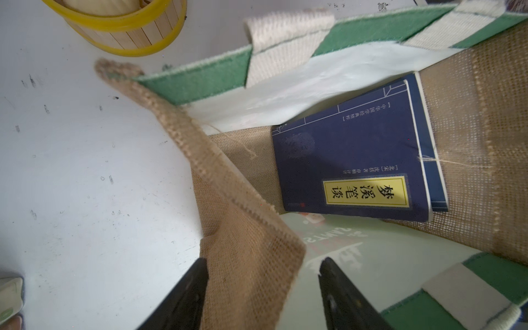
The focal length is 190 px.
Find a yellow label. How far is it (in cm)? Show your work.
Location: (371, 191)
Opposite edges: (365, 178), (366, 205)
Size in pixels = √((366 - 365)² + (205 - 178)²) = 27 px
True size ≈ 3.0 cm
Distance from the camera = focal length · true size / size in pixels = 190 · 3.0 / 27 = 21.1 cm
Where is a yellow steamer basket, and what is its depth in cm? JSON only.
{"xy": [138, 33], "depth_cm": 23.5}
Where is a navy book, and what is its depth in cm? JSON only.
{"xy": [352, 154], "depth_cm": 21.5}
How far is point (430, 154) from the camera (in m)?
0.172
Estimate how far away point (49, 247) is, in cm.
24.9
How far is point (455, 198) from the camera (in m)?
0.167
